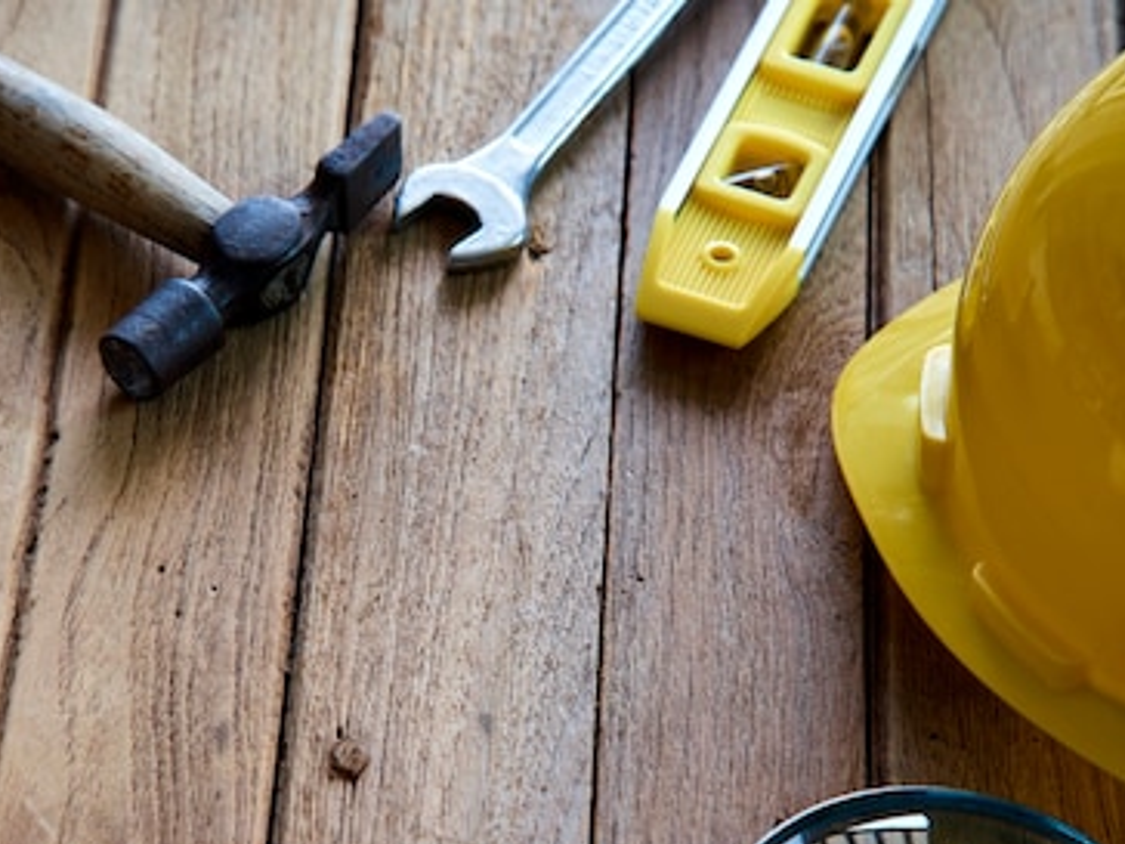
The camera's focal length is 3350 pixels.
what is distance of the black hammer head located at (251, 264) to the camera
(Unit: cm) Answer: 81.4 cm.
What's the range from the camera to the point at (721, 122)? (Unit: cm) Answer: 86.2 cm.
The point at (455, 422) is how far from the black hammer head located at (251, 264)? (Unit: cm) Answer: 6.3 cm.
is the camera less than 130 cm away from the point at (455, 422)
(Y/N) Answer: Y.
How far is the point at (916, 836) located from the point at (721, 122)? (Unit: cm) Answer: 22.0 cm.
